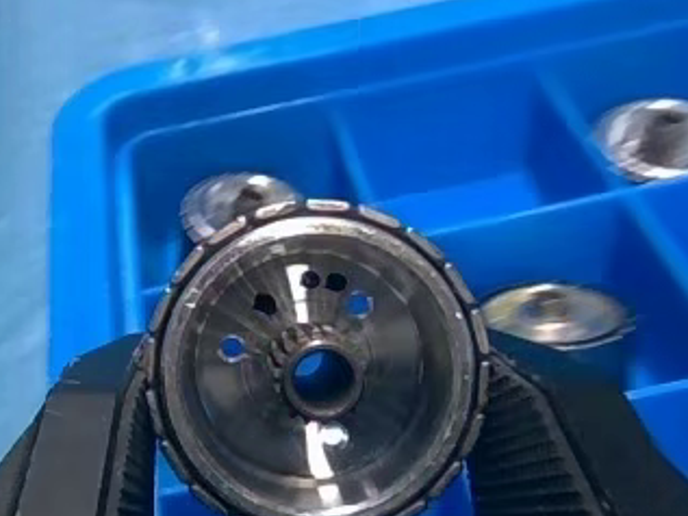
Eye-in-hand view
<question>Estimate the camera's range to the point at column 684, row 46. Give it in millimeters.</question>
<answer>approximately 232 mm</answer>
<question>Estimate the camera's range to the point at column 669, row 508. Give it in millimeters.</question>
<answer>approximately 70 mm</answer>
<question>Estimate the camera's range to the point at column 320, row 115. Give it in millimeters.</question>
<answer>approximately 216 mm</answer>
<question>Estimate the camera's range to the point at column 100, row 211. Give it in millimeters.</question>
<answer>approximately 181 mm</answer>
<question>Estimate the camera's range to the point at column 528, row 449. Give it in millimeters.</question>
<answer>approximately 82 mm</answer>
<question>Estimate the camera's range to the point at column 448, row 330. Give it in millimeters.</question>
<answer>approximately 91 mm</answer>
